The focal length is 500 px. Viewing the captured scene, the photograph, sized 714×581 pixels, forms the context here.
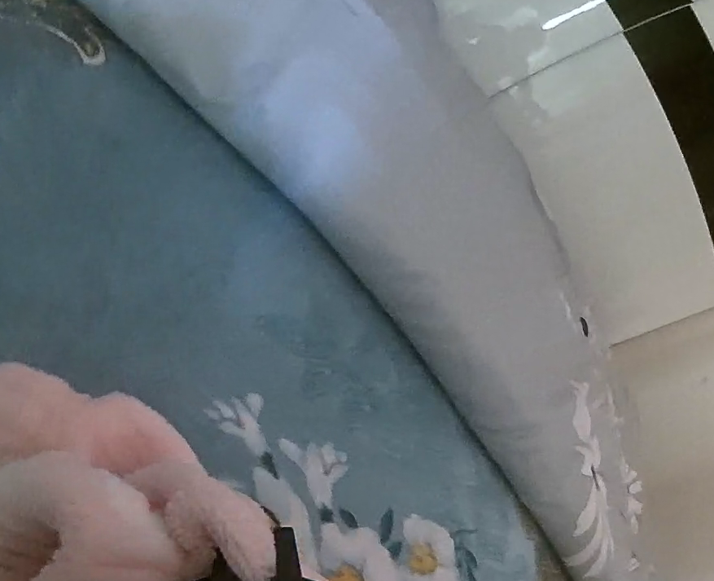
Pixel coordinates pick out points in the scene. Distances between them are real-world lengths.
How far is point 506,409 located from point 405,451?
12.5 centimetres

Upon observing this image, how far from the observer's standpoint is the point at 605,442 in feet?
2.246

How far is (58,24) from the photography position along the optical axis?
23.4 cm

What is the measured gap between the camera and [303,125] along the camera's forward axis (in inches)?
12.21

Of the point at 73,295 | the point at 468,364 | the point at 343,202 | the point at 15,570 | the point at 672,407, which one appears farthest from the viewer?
the point at 672,407

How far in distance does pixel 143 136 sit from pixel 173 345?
12.4 cm

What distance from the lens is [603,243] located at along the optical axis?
160.3cm

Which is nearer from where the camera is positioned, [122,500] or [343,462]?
[122,500]

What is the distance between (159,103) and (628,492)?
3.090 feet

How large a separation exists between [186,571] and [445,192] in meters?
0.374

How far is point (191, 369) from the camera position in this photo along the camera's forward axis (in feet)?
0.691

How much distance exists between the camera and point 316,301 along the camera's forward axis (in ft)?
1.007

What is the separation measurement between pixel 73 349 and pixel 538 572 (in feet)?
1.610

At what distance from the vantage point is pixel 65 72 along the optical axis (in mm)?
223

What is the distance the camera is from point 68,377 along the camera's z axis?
161 millimetres

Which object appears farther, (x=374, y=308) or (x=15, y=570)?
(x=374, y=308)

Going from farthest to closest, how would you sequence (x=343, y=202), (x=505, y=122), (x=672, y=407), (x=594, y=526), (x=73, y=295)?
(x=672, y=407) > (x=505, y=122) > (x=594, y=526) > (x=343, y=202) > (x=73, y=295)

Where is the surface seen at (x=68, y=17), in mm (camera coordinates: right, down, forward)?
(-163, -186, 244)

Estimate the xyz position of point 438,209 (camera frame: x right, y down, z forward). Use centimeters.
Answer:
(6.5, -6.5, 38.7)

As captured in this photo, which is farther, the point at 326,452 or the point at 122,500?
the point at 326,452

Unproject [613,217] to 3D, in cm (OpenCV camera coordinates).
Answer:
(88.5, -28.7, 154.9)

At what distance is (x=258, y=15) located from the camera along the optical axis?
0.998 ft

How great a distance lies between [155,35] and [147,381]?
22.2cm
